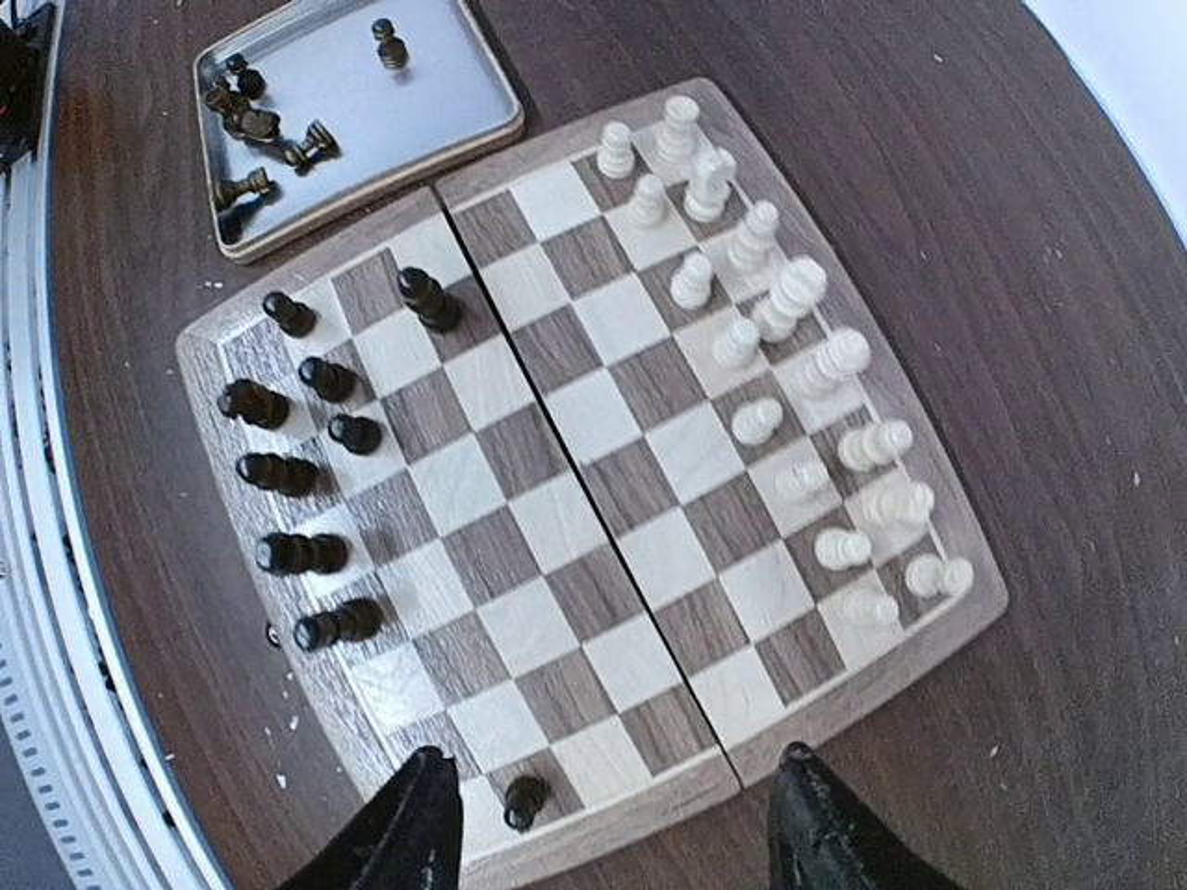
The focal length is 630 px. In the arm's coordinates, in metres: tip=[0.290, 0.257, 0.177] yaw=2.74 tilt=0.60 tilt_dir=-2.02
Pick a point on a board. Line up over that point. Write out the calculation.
Board: at (616, 625)
Going straight down, the gripper lands at: (600, 655)
Offset right in the image ≈ 0.006 m
Offset up in the image ≈ 0.011 m
Image right, in the arm's axes = (cos(yaw), sin(yaw)) = (cos(2.74), sin(2.74)) = (-0.920, 0.391)
Image up, in the arm's axes = (-sin(yaw), cos(yaw)) = (-0.391, -0.920)
Move = offset right * image right + offset up * image up = 0.006 * (-0.920, 0.391) + 0.011 * (-0.391, -0.920) = (-0.010, -0.008) m
New position = tip + move = (0.290, 0.257) + (-0.010, -0.008) = (0.280, 0.249) m
Length of the move = sqrt((-0.010)^2 + (-0.008)^2) = 0.013 m
Lined up before the move (within 0.02 m)? 0.013 < 0.02, so yes
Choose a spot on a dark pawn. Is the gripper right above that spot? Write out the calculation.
Dark pawn: at (327, 379)
Going straight down, the gripper lands at: (600, 655)
Offset right in the image ≈ -0.103 m
Offset up in the image ≈ 0.103 m
Image right, in the arm's axes = (cos(yaw), sin(yaw)) = (cos(2.74), sin(2.74)) = (-0.920, 0.391)
Image up, in the arm's axes = (-sin(yaw), cos(yaw)) = (-0.391, -0.920)
Move = offset right * image right + offset up * image up = -0.103 * (-0.920, 0.391) + 0.103 * (-0.391, -0.920) = (0.054, -0.135) m
New position = tip + move = (0.290, 0.257) + (0.054, -0.135) = (0.344, 0.122) m
Length of the move = sqrt(0.054^2 + (-0.135)^2) = 0.145 m
Lined up (within 0.02 m)? 0.145 >= 0.02, so no
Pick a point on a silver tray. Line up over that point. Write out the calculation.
Silver tray: at (414, 121)
Going straight down, the gripper lands at: (600, 655)
Offset right in the image ≈ -0.093 m
Offset up in the image ≈ 0.256 m
Image right, in the arm's axes = (cos(yaw), sin(yaw)) = (cos(2.74), sin(2.74)) = (-0.920, 0.391)
Image up, in the arm's axes = (-sin(yaw), cos(yaw)) = (-0.391, -0.920)
Move = offset right * image right + offset up * image up = -0.093 * (-0.920, 0.391) + 0.256 * (-0.391, -0.920) = (-0.015, -0.272) m
New position = tip + move = (0.290, 0.257) + (-0.015, -0.272) = (0.275, -0.015) m
Length of the move = sqrt((-0.015)^2 + (-0.272)^2) = 0.272 m
Lined up before the move (within 0.02 m)? 0.272 >= 0.02, so no
